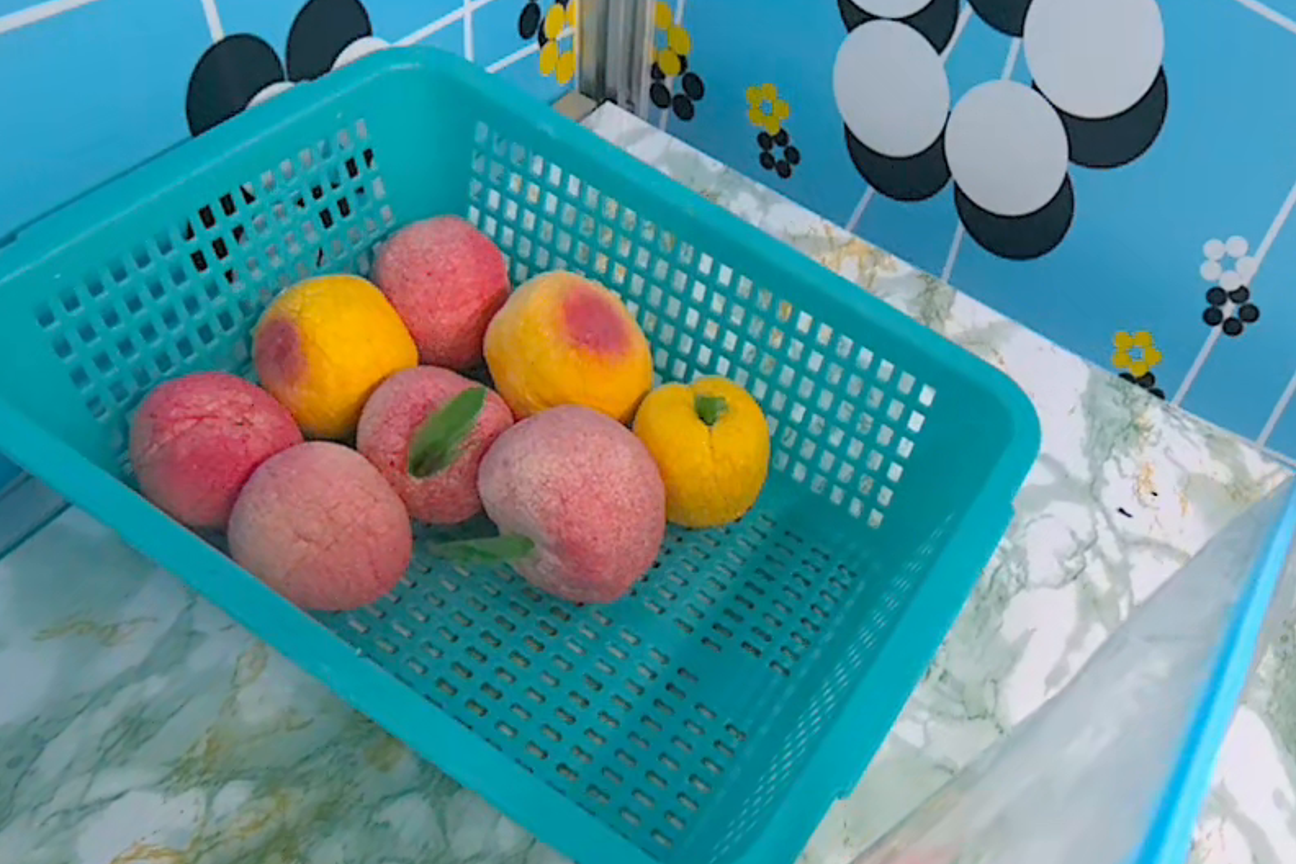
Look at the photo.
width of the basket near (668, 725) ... 36.2 centimeters
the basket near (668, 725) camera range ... 46.2 centimeters
